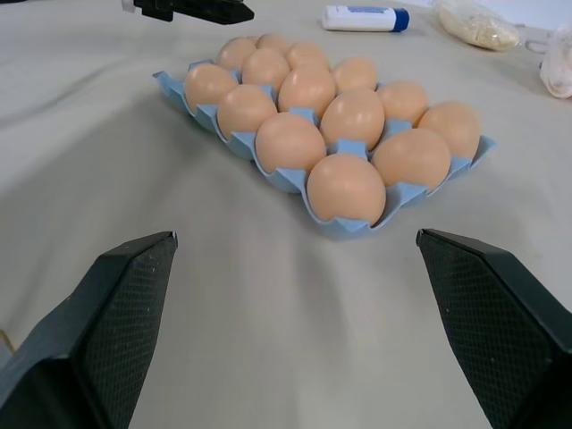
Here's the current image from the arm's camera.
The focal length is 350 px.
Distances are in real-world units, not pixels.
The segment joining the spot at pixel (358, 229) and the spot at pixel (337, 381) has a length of 3 inches.
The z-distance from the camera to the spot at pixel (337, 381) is 6 inches.
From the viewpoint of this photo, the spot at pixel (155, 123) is 12 inches away.
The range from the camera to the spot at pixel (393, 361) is 6 inches.
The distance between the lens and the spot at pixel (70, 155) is 10 inches.
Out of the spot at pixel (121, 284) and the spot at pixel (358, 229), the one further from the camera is the spot at pixel (358, 229).
